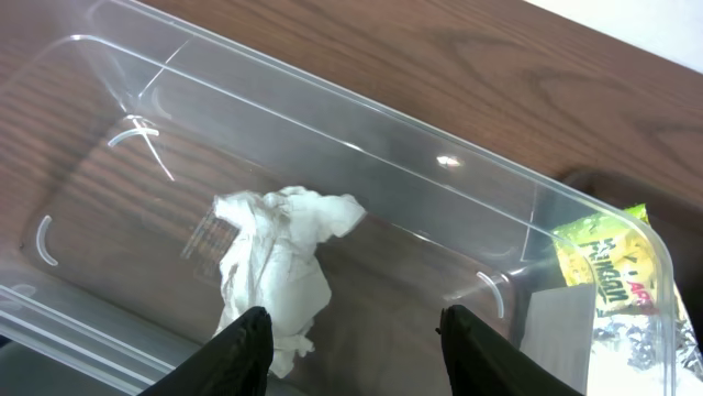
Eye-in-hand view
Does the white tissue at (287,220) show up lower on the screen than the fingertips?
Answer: No.
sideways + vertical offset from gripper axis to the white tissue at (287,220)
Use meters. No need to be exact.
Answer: It's 0.04 m left and 0.03 m down.
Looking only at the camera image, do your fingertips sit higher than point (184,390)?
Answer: Yes.
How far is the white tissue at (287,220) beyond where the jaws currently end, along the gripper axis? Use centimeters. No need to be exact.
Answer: 11 cm along the approach axis.
